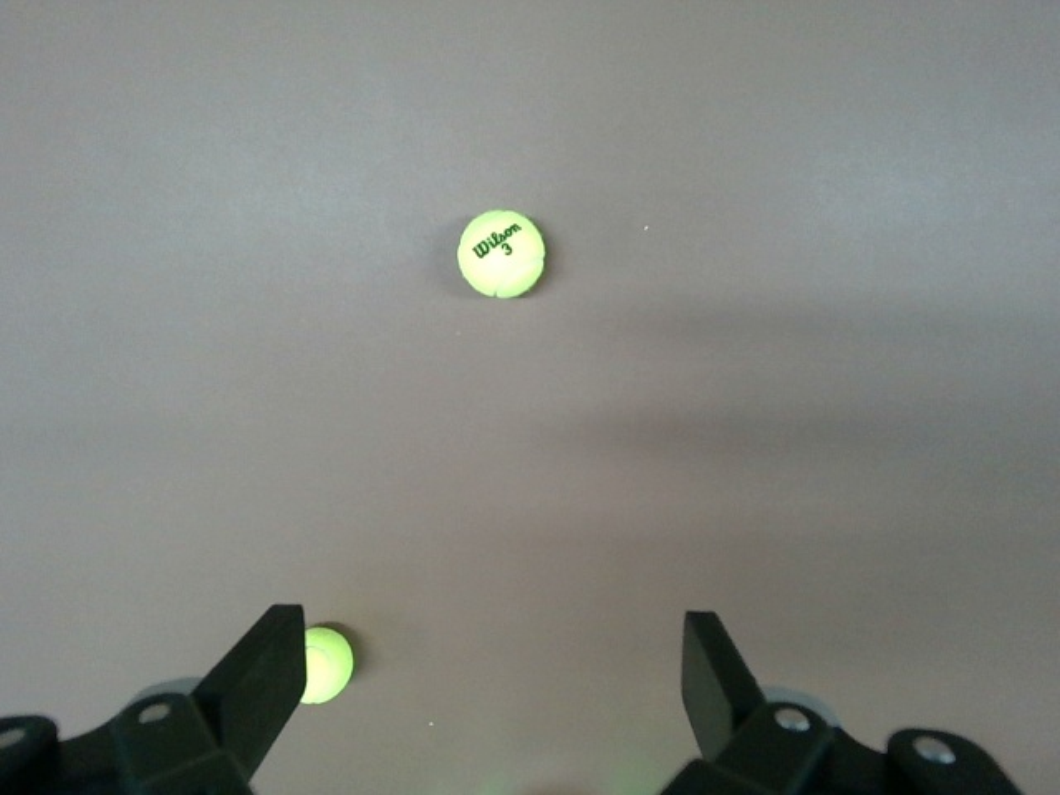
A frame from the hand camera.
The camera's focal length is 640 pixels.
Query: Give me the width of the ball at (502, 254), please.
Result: 69 mm
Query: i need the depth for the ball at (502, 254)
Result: 485 mm
